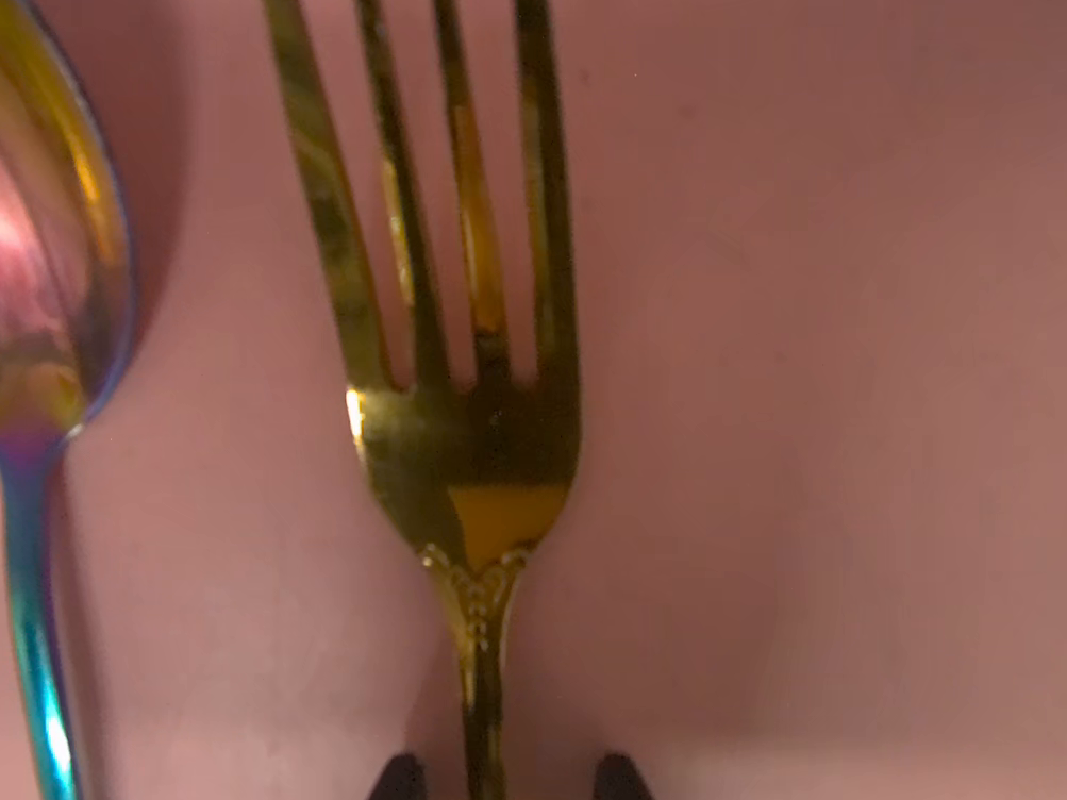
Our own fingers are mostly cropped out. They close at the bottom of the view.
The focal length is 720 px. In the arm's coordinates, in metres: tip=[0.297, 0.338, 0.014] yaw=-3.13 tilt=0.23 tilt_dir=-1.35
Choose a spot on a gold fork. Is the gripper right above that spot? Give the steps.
Gold fork: at (466, 438)
Where the gripper would land: (510, 795)
Error right in the picture ≈ -0.005 m
Error up in the picture ≈ 0.046 m
Picture right, in the arm's axes = (cos(yaw), sin(yaw)) = (cos(-3.13), sin(-3.13)) = (-1.000, -0.012)
Picture up, in the arm's axes = (-sin(yaw), cos(yaw)) = (0.012, -1.000)
Move = error right × picture right + error up × picture up = -0.005 × (-1.000, -0.012) + 0.046 × (0.012, -1.000) = (0.006, -0.046) m
Goal = tip + move = (0.297, 0.338) + (0.006, -0.046) = (0.303, 0.292) m
Length of the move = √(0.006² + (-0.046)²) = 0.046 m
Lined up (within 0.02 m)? 0.046 ≥ 0.02, so no
